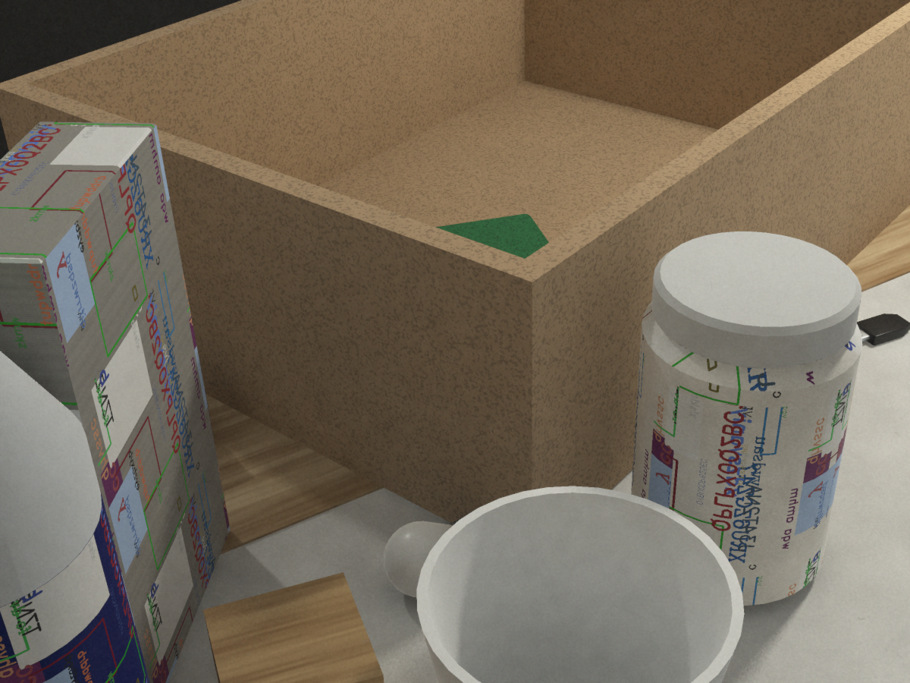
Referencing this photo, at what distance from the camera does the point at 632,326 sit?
0.435 metres

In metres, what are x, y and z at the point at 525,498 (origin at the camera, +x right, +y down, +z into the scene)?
(0.021, 0.046, 0.349)

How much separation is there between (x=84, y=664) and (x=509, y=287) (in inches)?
6.61

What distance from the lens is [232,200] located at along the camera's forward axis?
45.2 cm

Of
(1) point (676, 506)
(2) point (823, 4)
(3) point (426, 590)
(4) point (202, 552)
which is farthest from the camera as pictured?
(2) point (823, 4)

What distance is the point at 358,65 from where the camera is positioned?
69.8 cm

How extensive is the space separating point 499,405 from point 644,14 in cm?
42.9

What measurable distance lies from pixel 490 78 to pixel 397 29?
108mm

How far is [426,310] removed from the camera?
1.336ft

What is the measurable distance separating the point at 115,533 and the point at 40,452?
77 millimetres

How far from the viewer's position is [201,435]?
417mm

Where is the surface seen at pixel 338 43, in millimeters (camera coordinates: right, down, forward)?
(-67, -171, 679)

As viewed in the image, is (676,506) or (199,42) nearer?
(676,506)

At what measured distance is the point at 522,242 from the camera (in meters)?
0.562

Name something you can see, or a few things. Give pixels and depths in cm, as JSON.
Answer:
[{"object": "jar", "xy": [748, 399], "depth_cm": 36.0}]

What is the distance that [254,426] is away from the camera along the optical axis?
1.676ft

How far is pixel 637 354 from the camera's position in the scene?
1.462 feet

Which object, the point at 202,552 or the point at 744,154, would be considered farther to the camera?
the point at 744,154
